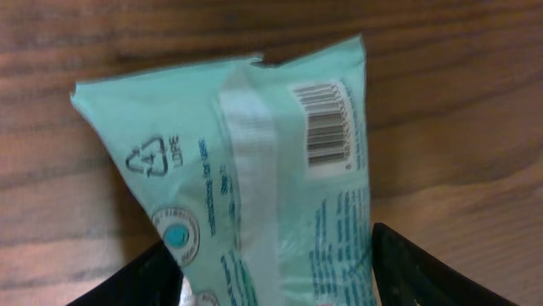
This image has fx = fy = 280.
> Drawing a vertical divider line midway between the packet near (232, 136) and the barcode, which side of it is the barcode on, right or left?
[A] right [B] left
[A] right
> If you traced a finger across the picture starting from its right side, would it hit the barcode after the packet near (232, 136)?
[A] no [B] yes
[A] no
